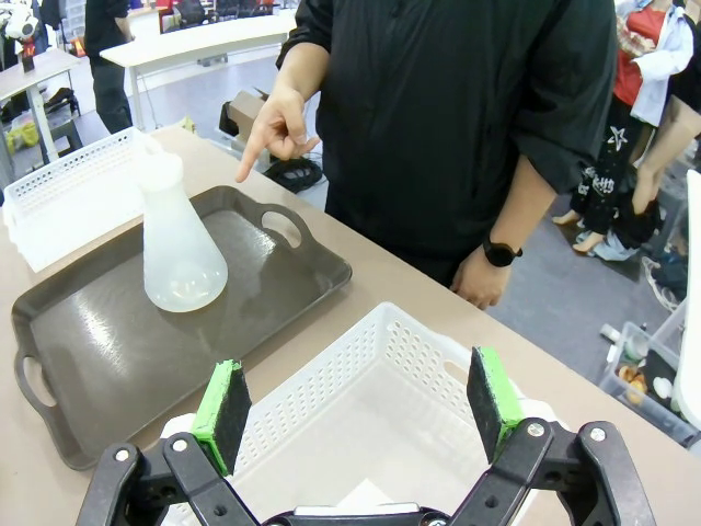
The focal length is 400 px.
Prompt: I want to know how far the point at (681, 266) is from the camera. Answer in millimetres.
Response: around 1776 mm

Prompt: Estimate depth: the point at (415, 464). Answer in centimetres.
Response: around 34.0 cm

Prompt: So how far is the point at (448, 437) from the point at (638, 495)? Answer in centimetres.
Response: around 31.3 cm

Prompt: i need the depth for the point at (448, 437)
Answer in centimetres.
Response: around 36.1 cm

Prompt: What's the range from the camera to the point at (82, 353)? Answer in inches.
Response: around 15.2 in

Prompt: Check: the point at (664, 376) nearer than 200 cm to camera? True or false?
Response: true

